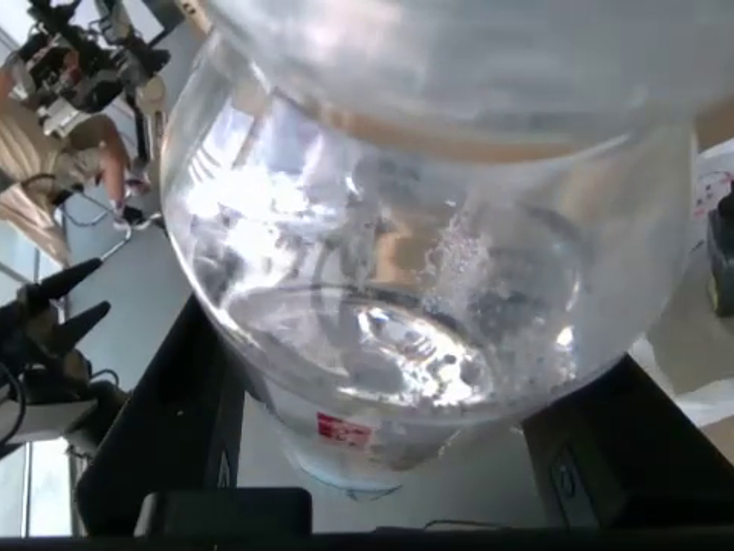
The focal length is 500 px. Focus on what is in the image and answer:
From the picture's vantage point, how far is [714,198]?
1.625 ft

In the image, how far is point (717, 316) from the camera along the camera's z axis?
1.651 ft

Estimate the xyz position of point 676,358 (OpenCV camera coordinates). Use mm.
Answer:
(305, 83, 520)

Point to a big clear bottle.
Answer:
(435,260)

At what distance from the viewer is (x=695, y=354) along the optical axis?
1.684 feet

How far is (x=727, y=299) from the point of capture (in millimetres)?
465

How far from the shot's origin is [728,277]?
17.74 inches

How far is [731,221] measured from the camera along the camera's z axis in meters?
0.451

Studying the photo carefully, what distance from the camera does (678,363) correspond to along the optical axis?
1.696 feet

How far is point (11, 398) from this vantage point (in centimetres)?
50.8
